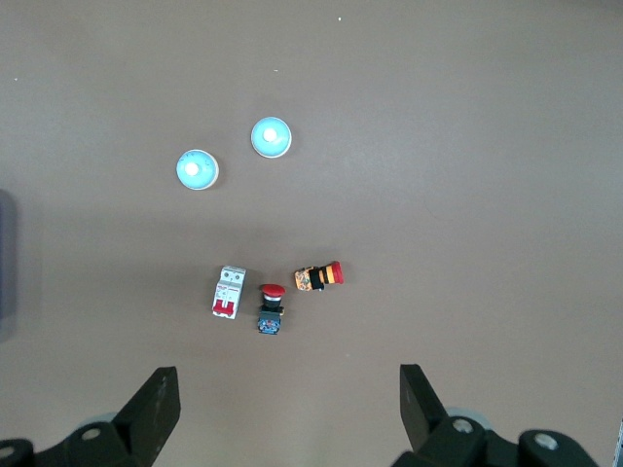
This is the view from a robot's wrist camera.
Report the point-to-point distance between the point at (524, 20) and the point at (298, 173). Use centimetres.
43.1 cm
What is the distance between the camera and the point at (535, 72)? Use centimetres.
60.1 cm
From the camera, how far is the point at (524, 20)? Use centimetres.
59.0 cm
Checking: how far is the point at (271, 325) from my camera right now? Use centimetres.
61.4 cm
